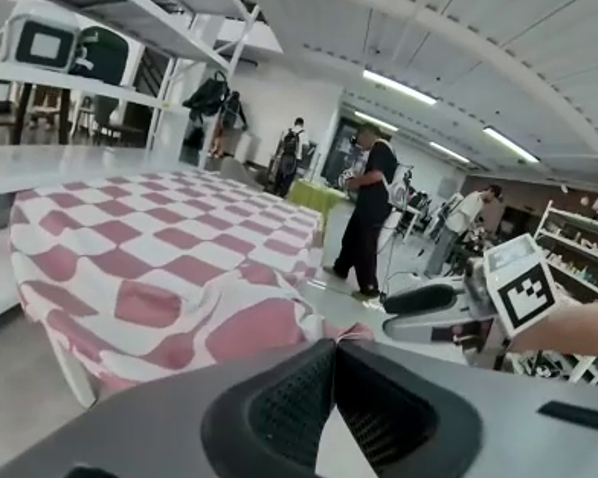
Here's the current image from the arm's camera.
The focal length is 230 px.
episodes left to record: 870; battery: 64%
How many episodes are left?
870 episodes
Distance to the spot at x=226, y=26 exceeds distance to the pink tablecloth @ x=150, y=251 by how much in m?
The spot at x=226, y=26 is 3.02 m farther back.
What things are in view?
People, cloth-covered tables, shelves, ceiling lights, a backpack, grippers
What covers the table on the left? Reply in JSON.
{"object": "checked tablecloth"}
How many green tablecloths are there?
One
